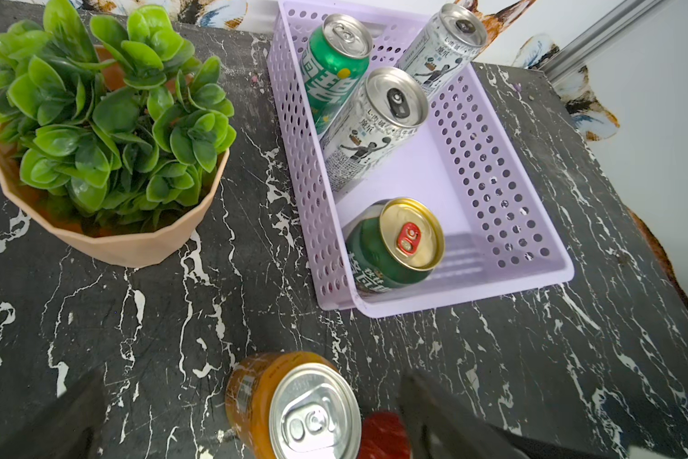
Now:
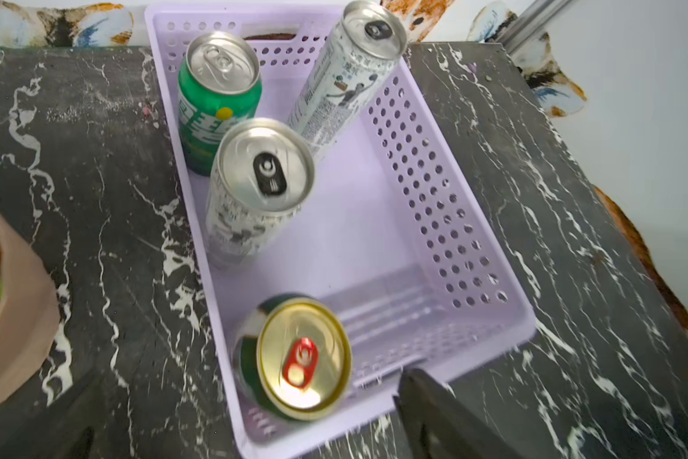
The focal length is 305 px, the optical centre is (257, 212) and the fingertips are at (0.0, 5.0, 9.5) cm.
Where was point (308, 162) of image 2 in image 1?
[422, 103]
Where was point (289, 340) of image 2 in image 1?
[401, 222]
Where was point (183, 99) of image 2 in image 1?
[311, 60]
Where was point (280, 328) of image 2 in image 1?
[394, 214]
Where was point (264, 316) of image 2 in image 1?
[381, 206]
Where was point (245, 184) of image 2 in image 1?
[382, 106]
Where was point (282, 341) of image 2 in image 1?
[396, 222]
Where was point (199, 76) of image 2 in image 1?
[331, 41]
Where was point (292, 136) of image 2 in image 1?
[410, 83]
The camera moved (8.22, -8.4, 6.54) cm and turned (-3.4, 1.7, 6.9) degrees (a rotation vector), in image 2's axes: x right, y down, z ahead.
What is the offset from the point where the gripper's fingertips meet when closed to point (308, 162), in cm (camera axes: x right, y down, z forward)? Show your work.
Match in image 1: (422, 103)
Lens distortion: small
Corrected for the turn = (422, 103) rotated by (3.4, -1.7, -6.9) degrees = (399, 65)
Disparity in y = 65 − 162 = -97 px
Pixels from centre = 65 − 212 = -147 px
Depth = (focal length × move down − pixels from centre × move ahead) ÷ disparity = (305 × (-8.4) − (-147) × 6.54) ÷ (-97) = (-2562 − (-961.38)) ÷ (-97) = -1600.62 ÷ (-97) = 16.5 cm
Right of the camera = (x − centre x) × depth ÷ focal length = (308 − 257) × 16.5 ÷ 305 = 2.8 cm
Down from the camera = (y − centre y) × depth ÷ focal length = (162 − 212) × 16.5 ÷ 305 = -2.7 cm
From the fingertips = (right, down, depth) − fingertips = (2.8, -2.7, 16.5) − (0.0, 5.0, 9.5) = (2.8, -7.7, 7.0) cm
Between the fingers? no
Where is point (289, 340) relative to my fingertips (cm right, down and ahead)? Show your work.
Match in image 1: (401, 222)
Lens distortion: small
Corrected for the turn = (401, 222) rotated by (3.4, -1.7, -6.9) degrees = (389, 187)
Disparity in y = 187 − 340 = -153 px
Pixels from centre = 187 − 212 = -25 px
Depth = (focal length × move down − pixels from centre × move ahead) ÷ disparity = (305 × (-8.4) − (-25) × 6.54) ÷ (-153) = (-2562 − (-163.5)) ÷ (-153) = -2398.5 ÷ (-153) = 15.7 cm
Right of the camera ≈ 1.6 cm
Down from the camera ≈ 6.2 cm
From the fingertips = (right, down, depth) − fingertips = (1.6, 6.2, 15.7) − (0.0, 5.0, 9.5) = (1.6, 1.2, 6.2) cm
Between the fingers? no
